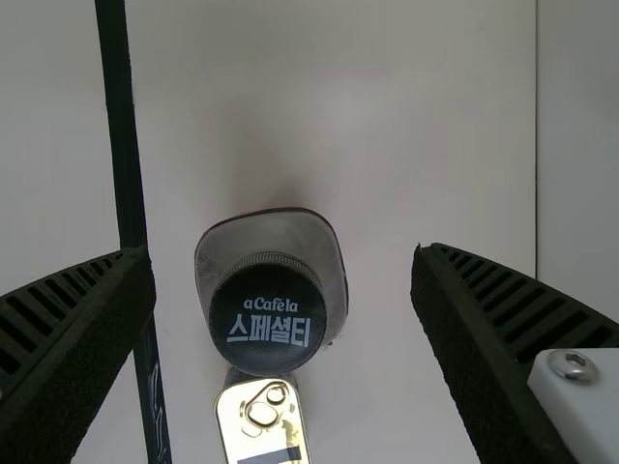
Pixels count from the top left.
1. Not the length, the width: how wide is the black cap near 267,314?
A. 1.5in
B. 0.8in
A. 1.5in
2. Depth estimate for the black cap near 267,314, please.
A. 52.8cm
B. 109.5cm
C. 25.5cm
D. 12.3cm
D. 12.3cm
